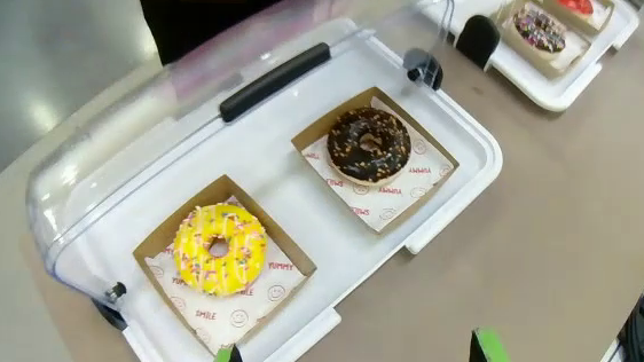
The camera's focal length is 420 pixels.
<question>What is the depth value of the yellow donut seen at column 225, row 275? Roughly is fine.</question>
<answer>approximately 38 cm</answer>
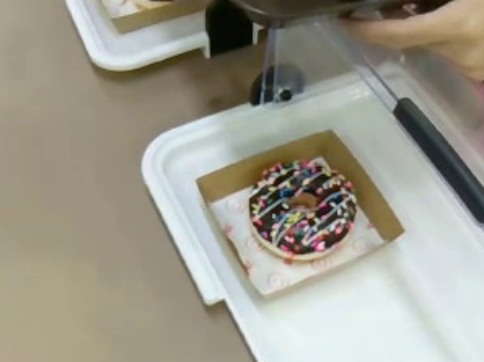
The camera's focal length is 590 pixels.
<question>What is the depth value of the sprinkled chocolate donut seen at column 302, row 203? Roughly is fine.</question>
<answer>approximately 50 cm</answer>
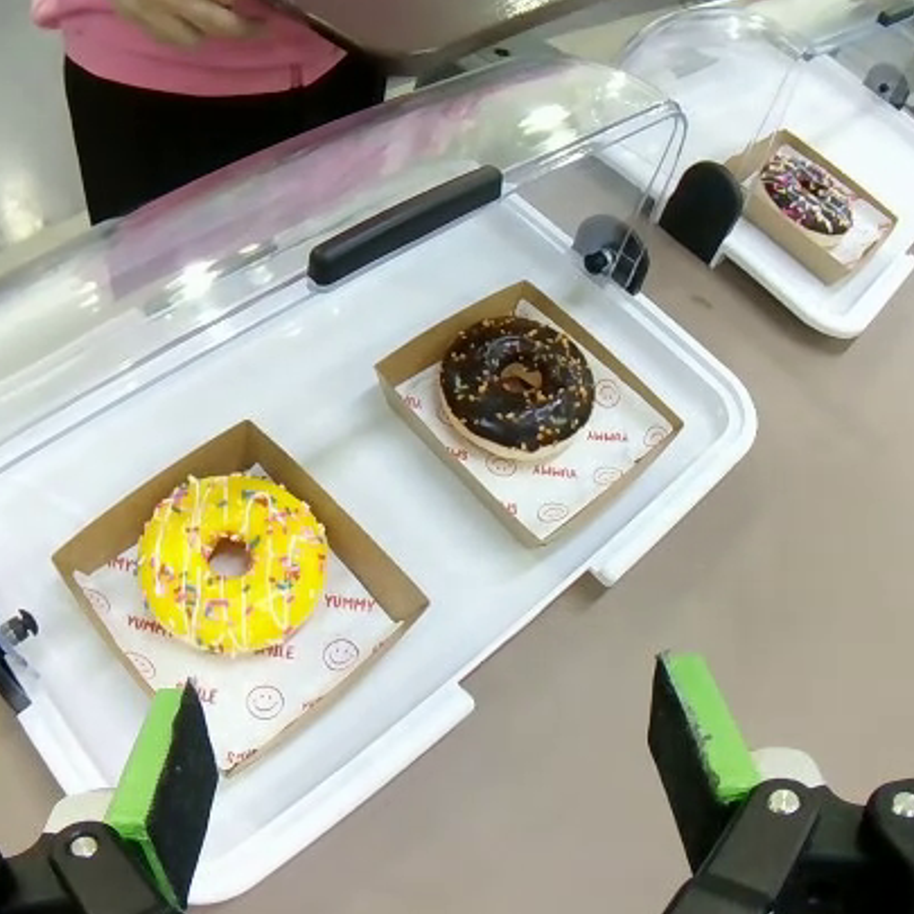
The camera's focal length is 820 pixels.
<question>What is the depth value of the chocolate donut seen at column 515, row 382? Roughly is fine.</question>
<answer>approximately 48 cm</answer>
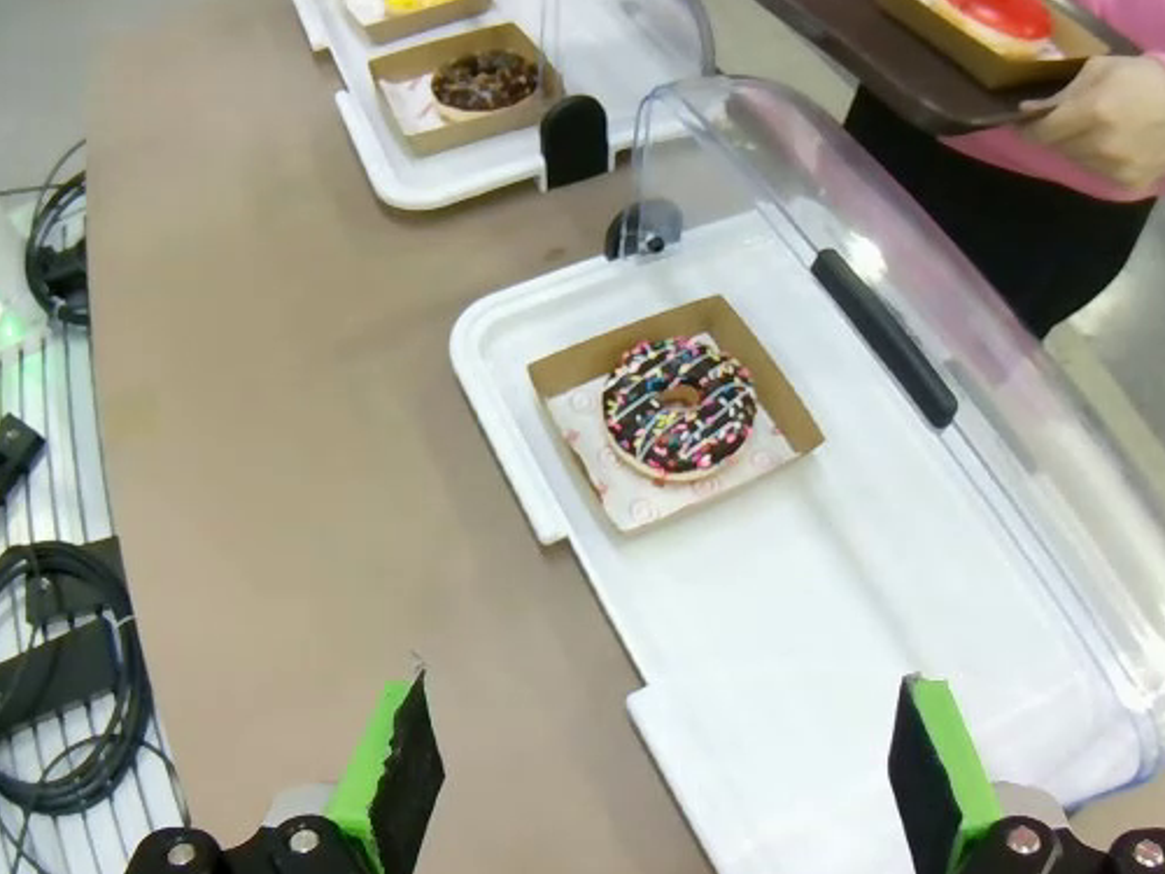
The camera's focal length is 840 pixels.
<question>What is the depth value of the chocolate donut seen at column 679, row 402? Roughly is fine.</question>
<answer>approximately 50 cm</answer>
